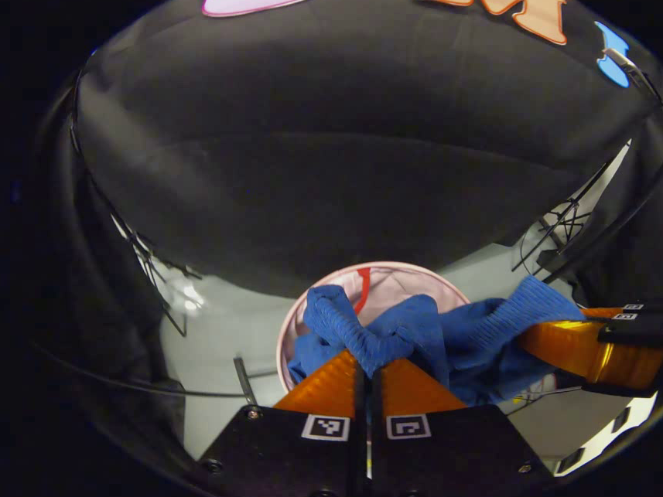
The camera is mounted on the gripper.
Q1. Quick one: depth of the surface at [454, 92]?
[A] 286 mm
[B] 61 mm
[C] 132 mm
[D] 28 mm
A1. [A]

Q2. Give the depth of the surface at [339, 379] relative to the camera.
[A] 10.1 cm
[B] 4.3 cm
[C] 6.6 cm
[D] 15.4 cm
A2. [A]

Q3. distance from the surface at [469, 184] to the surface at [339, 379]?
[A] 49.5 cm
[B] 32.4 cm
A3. [A]

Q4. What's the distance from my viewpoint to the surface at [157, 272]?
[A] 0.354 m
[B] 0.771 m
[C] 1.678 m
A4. [B]

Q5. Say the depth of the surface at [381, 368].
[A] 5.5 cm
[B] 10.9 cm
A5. [B]

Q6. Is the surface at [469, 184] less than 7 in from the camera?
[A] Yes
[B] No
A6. [B]

